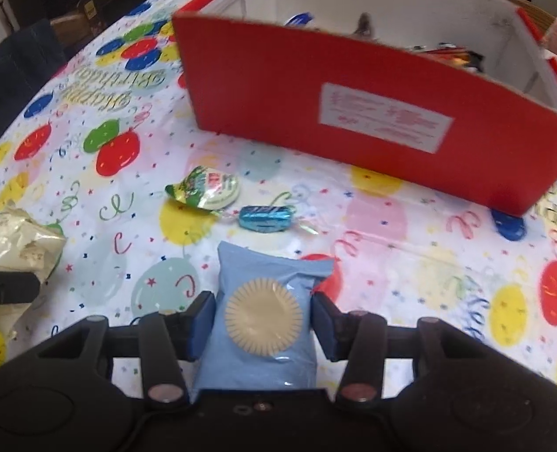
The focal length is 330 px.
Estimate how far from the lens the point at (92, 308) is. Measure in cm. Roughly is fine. 19 cm
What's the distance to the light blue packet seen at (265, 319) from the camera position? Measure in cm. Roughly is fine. 13 cm
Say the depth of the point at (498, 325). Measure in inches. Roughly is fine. 7 in
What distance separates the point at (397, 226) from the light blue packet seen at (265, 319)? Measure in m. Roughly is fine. 0.13 m
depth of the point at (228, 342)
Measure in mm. 126 mm
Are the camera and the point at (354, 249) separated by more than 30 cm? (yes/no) no
